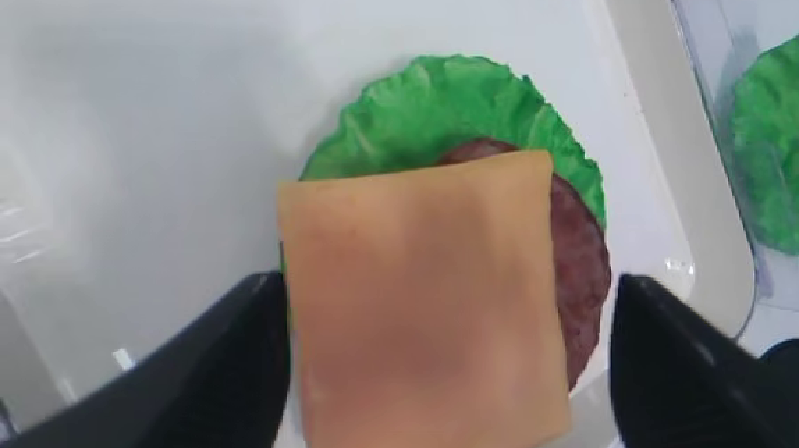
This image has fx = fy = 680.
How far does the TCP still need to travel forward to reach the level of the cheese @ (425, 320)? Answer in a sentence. The forward distance from the fingertips along the tool axis to the cheese @ (425, 320) is 3.5 centimetres.
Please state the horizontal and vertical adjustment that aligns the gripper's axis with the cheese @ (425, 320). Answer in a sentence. The alignment correction needed for the cheese @ (425, 320) in the end effector's frame is 0.6 centimetres to the left and 2.9 centimetres down.
